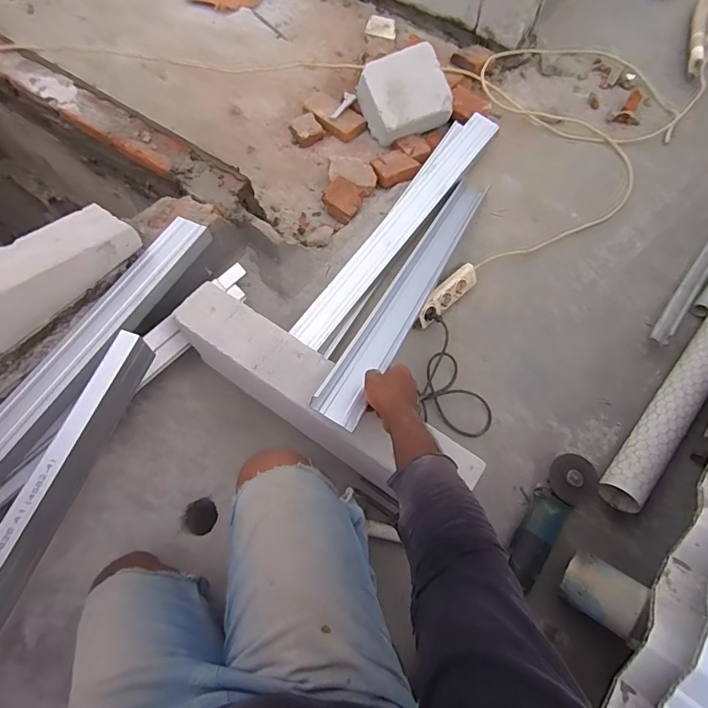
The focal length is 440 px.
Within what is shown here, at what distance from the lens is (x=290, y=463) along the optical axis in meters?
0.634

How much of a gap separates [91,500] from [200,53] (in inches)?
53.88

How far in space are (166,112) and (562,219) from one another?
115.9cm

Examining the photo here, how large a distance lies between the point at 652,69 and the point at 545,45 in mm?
342

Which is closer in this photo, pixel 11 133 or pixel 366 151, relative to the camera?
pixel 366 151

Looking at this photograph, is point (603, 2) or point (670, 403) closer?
point (670, 403)

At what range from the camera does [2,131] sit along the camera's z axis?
1471 mm

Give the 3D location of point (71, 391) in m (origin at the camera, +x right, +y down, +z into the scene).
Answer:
(-0.455, 0.061, 0.713)

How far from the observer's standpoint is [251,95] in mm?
1317

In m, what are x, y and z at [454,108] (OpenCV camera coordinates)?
(0.282, -0.692, 1.247)

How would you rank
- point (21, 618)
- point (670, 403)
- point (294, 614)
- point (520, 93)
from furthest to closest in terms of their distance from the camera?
point (520, 93) > point (670, 403) > point (21, 618) > point (294, 614)

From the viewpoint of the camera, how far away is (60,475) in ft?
2.035

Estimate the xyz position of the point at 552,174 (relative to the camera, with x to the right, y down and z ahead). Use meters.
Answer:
(0.550, -0.497, 1.225)

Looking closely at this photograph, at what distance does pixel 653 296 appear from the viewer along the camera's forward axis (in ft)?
3.438

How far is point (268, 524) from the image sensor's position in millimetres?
570

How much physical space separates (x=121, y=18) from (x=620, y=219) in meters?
1.706

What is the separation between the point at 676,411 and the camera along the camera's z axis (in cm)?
84.2

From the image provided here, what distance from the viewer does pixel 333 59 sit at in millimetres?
1416

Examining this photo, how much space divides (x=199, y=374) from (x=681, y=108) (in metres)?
1.552

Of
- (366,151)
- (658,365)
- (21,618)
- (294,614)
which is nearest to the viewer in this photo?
(294,614)

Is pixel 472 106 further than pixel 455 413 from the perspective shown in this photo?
Yes

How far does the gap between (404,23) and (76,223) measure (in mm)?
1319

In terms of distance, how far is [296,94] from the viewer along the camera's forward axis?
1313 mm
